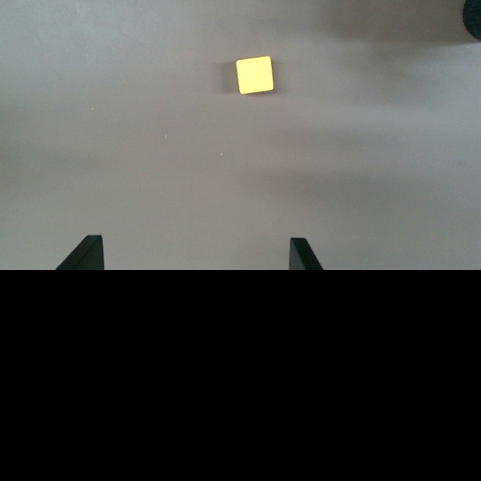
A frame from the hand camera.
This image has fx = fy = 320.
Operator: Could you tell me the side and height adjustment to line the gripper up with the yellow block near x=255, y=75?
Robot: The sideways and vertical offset from the gripper's axis to the yellow block near x=255, y=75 is 2.6 inches to the right and 4.1 inches up.
